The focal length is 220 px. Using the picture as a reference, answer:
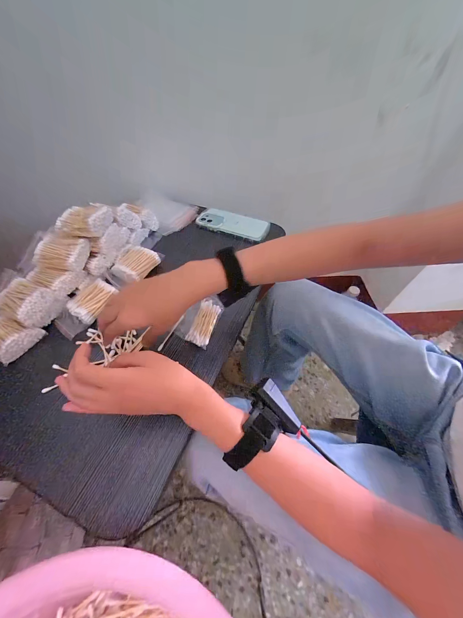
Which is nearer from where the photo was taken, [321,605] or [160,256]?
[160,256]

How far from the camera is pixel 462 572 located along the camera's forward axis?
0.563 feet

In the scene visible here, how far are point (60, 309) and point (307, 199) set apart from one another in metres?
0.587

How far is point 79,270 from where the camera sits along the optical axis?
1.193ft

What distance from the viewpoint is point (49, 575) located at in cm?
17.9

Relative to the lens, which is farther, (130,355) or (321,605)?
(321,605)

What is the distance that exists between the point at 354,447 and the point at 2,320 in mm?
557

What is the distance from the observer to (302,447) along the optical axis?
0.861 ft

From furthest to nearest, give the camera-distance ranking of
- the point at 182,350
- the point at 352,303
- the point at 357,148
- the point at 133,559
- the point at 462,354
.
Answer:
the point at 462,354 → the point at 357,148 → the point at 352,303 → the point at 182,350 → the point at 133,559

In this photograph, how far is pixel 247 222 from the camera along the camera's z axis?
509 mm

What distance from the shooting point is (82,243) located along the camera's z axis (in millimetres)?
365

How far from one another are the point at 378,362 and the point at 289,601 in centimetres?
63.1

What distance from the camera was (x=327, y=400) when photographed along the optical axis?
785mm

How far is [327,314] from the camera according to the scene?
1.310 feet

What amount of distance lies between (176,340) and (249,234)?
0.282 meters

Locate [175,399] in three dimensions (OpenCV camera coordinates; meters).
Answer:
(-0.059, 0.095, 0.236)

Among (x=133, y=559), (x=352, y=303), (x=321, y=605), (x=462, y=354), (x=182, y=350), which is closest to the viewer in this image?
(x=133, y=559)

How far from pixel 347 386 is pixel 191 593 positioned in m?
0.338

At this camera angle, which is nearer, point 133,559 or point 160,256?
point 133,559

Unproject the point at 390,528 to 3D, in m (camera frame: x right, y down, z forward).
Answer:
(0.147, 0.202, 0.206)

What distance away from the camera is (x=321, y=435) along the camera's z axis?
327 millimetres

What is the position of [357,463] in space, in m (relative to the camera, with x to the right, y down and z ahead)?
(0.166, 0.203, 0.294)

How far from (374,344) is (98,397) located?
412 mm
